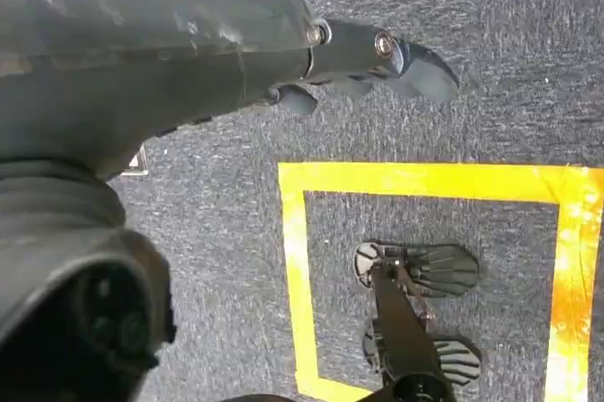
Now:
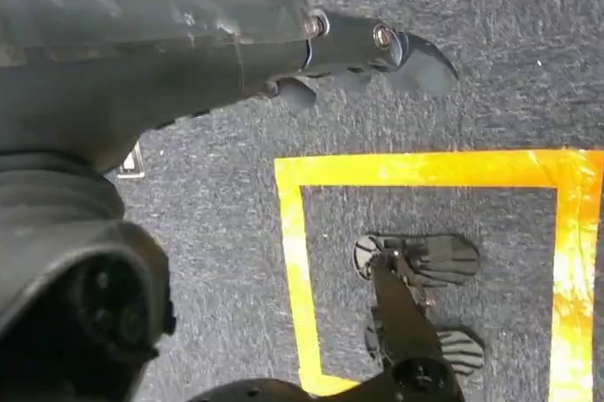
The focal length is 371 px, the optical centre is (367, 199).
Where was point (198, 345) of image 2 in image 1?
[196, 344]
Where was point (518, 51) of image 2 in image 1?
[525, 67]
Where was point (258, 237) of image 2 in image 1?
[259, 239]
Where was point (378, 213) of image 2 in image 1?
[380, 221]
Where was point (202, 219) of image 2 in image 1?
[204, 220]
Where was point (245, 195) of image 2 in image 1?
[248, 198]
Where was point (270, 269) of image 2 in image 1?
[270, 272]
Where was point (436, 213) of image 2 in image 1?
[438, 224]
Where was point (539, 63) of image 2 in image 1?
[546, 80]
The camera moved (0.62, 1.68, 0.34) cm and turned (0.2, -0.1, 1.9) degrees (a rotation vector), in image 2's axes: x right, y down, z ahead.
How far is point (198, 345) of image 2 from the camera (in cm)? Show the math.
In image 1: (196, 344)
Lens distortion: small
With the camera's turn undone = (196, 344) rotated by (-0.2, 0.1, -1.9) degrees = (201, 351)
Disparity in y = 351 - 345 = 6 px, too small to triangulate
Depth ~ 99.6 cm
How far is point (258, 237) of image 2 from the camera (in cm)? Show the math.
In image 1: (259, 239)
Lens distortion: small
With the camera's turn undone = (259, 239) rotated by (-0.2, 0.1, -1.9) degrees = (261, 244)
Disparity in y = 244 - 237 = 7 px, too small to triangulate
Depth ~ 81.9 cm
